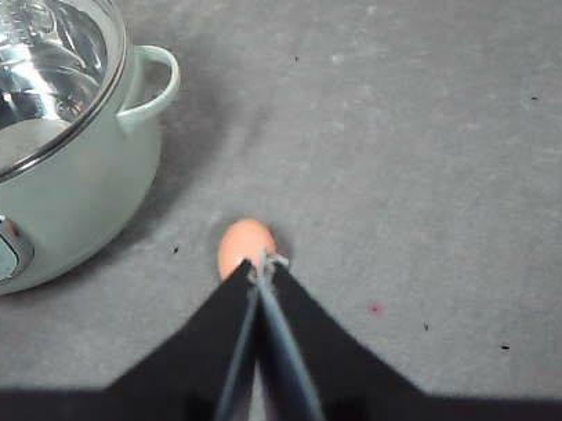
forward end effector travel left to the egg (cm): 28
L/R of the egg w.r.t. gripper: left
